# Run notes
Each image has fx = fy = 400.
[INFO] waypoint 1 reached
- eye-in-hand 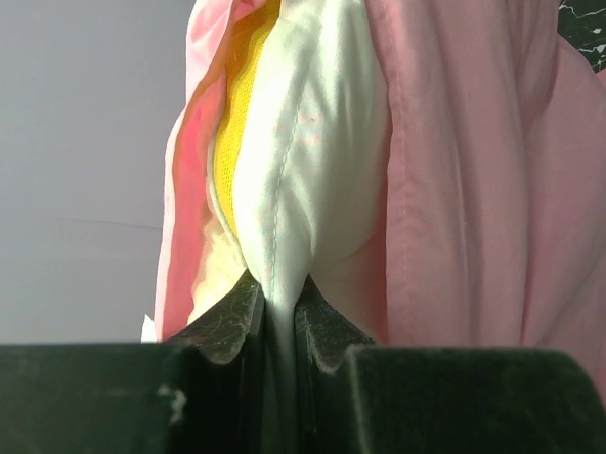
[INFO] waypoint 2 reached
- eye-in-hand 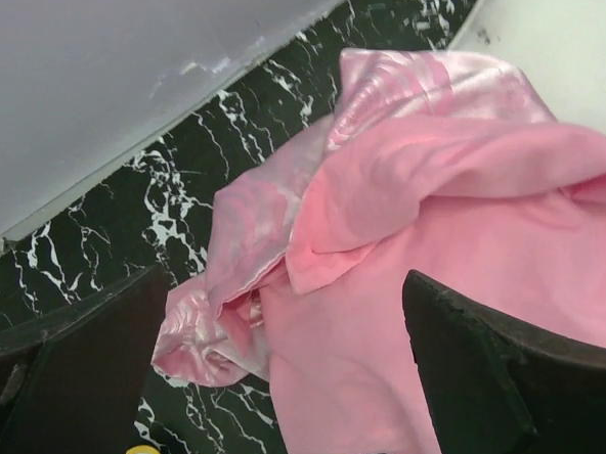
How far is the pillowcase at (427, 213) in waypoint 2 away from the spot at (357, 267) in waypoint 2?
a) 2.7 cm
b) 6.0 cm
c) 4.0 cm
b)
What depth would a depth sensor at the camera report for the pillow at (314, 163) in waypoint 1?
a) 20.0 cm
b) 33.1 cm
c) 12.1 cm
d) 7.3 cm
c)
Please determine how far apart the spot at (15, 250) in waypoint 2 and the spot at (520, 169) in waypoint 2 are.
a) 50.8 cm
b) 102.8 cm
a)
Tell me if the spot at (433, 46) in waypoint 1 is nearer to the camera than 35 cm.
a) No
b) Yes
b)
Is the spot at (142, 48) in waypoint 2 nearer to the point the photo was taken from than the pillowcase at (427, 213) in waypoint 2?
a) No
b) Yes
a)
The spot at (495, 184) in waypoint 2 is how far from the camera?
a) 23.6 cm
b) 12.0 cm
a)
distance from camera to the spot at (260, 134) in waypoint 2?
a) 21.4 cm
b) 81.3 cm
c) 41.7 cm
c)
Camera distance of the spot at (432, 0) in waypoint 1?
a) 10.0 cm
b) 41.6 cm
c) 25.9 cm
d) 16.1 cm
d)
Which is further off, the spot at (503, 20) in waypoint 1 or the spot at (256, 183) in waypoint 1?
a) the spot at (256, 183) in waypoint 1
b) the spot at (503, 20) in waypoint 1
b)
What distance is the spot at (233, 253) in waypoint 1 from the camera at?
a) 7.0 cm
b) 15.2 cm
b)
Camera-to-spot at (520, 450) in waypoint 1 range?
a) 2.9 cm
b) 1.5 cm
a)
